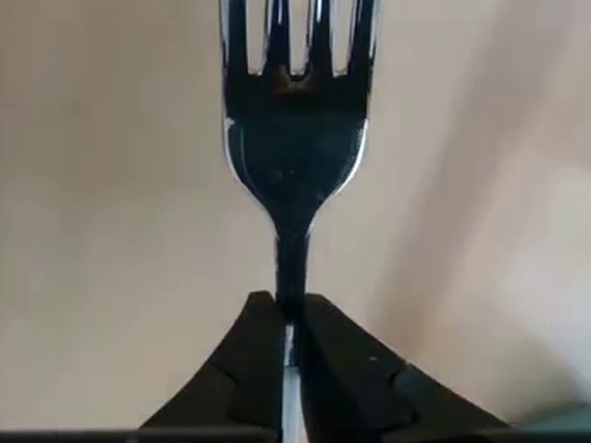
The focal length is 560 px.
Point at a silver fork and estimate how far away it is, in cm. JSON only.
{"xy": [294, 106], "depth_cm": 9.2}
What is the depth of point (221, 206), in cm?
12.9
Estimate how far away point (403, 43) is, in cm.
13.0
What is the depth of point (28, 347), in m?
0.124
